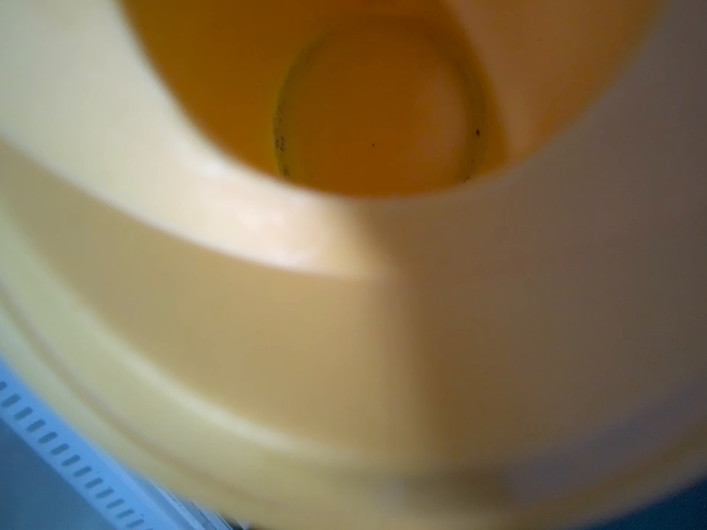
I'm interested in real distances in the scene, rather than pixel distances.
**what is distance between point (26, 497) and point (410, 512)**
approx 32.5cm

**Based on this photo, what's the distance between point (315, 449) and point (314, 462)?**
Just about 0.2cm.

**How far is point (410, 512) from me, looking through this camera?**
5.9cm.

**Report the depth value at point (315, 449).**
Looks like 4.5cm.

**Say whether point (330, 441) is located less than 3cm from the camera that shot this.**
No.

**Checking: how far is point (314, 462) from my camera right now?**
4.5cm.

**If I drew a straight line from point (28, 483) to point (330, 441), how long would it be?**
roughly 31.6cm

